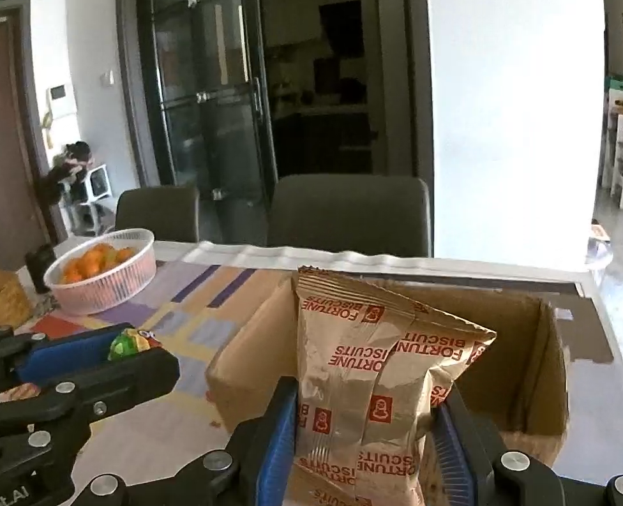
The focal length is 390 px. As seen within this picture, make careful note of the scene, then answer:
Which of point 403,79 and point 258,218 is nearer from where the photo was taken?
point 403,79

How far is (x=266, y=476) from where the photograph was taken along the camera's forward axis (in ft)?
0.233

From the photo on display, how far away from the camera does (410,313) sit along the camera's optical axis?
104 mm

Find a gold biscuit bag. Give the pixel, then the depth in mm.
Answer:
[373, 397], 95 mm

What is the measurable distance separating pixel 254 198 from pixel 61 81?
152.2 cm

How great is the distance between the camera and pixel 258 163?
1782mm

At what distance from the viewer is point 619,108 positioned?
8.725 ft

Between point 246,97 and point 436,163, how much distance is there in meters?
0.910

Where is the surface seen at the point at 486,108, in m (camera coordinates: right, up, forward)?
(0.573, 0.499, 1.171)

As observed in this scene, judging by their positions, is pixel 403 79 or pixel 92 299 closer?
pixel 92 299

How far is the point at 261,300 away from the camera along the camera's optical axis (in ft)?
2.072

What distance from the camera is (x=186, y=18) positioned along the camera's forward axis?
1.629 m

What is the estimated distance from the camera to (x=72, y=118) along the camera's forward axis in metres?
2.045

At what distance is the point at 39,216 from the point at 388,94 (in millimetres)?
2187

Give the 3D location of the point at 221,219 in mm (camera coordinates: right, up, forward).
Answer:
(-486, 183, 2075)

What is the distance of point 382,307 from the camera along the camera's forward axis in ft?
0.355

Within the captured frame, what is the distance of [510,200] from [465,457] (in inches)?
54.80

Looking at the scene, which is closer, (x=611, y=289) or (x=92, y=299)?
(x=92, y=299)
